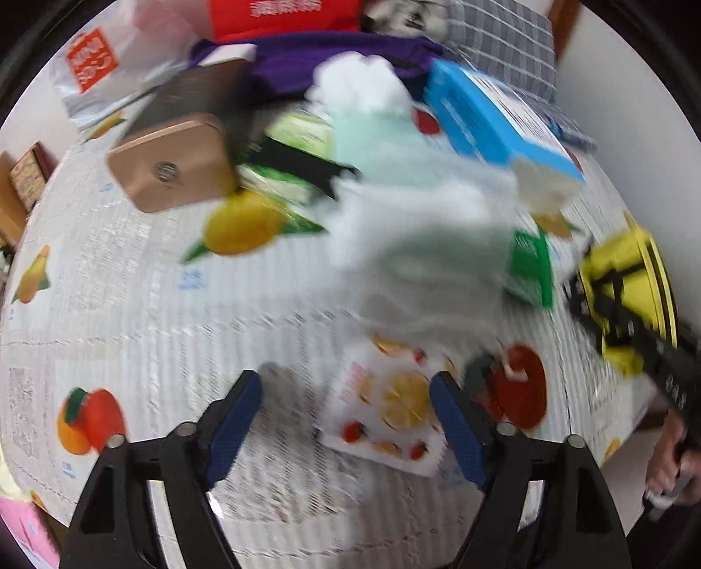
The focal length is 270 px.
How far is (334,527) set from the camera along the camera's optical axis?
0.096 m

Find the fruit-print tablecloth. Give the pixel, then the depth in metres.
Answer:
(132, 284), 0.129 metres

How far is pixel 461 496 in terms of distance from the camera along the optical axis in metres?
0.103

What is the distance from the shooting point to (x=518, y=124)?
0.430 ft

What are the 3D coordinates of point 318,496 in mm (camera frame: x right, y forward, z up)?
(-13, 101, -89)

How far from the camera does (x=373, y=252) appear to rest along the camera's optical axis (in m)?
0.140

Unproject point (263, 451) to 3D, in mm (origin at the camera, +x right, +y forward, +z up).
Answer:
(-38, 107, -68)

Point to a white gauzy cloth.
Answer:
(415, 244)

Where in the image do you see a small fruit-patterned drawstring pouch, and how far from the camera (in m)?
[386, 415], 0.118 m

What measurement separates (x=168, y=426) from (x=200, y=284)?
7.9 cm

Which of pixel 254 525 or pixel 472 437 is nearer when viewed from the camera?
pixel 472 437

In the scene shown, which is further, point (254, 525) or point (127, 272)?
point (127, 272)

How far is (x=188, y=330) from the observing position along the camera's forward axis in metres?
0.123

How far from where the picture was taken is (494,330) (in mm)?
137

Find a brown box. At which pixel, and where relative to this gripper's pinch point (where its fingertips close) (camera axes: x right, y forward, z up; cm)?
(175,165), offset (-10.0, -1.1, 11.6)

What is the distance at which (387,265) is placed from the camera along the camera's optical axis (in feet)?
0.461

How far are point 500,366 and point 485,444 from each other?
79 millimetres

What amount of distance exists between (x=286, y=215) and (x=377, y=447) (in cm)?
13.6

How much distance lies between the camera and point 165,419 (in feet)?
0.347

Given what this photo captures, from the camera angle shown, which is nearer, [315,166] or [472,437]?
[472,437]

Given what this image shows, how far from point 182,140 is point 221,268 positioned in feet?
0.256
